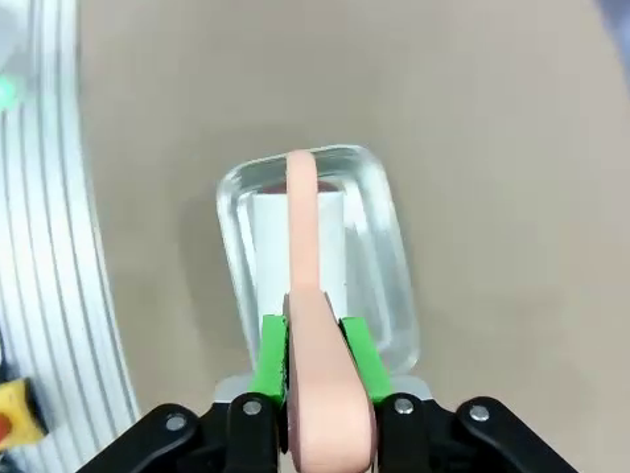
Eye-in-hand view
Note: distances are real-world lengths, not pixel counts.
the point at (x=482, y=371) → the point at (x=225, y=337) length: 24 centimetres
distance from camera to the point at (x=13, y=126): 54 centimetres
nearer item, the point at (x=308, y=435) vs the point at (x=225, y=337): the point at (x=308, y=435)
